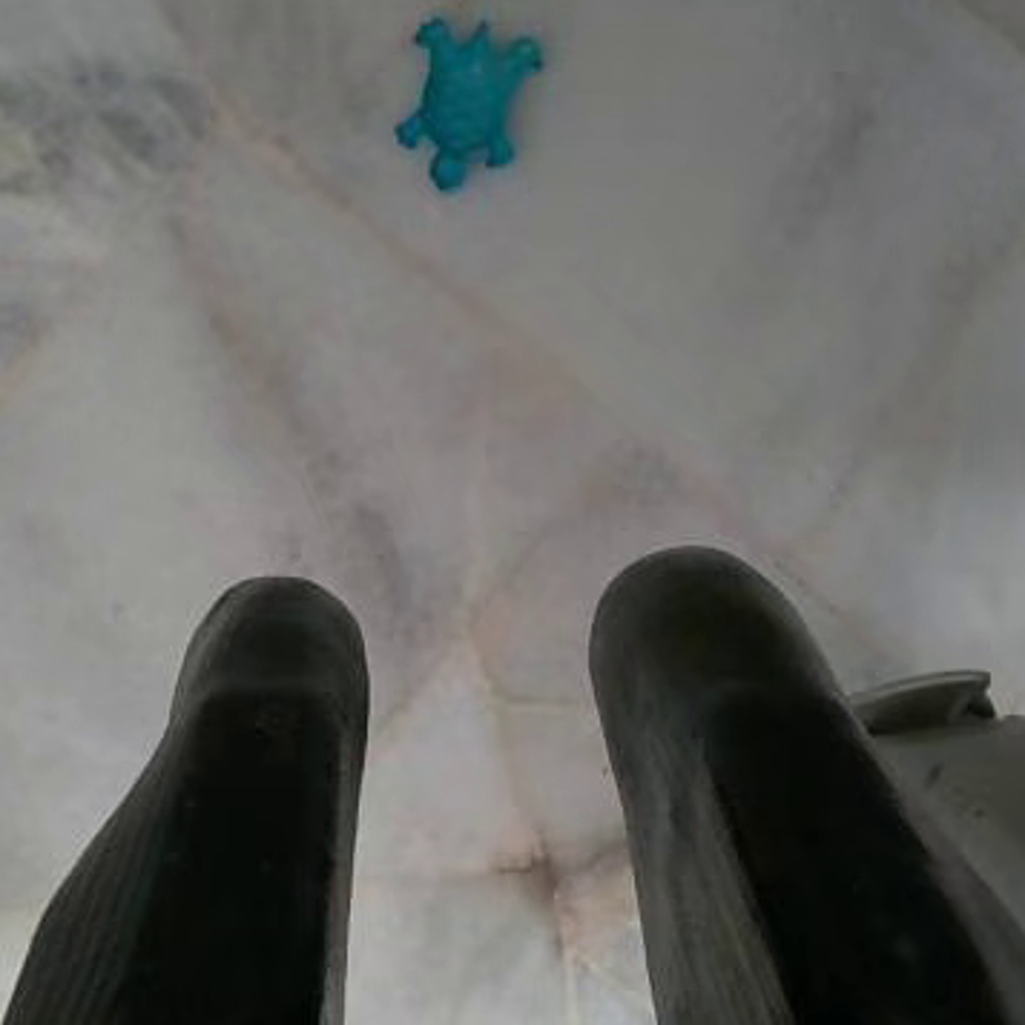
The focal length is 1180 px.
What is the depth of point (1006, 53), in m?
0.60
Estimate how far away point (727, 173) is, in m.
0.62
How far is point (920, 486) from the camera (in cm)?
61.7
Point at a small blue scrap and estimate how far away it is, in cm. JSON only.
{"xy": [472, 81], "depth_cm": 63.9}
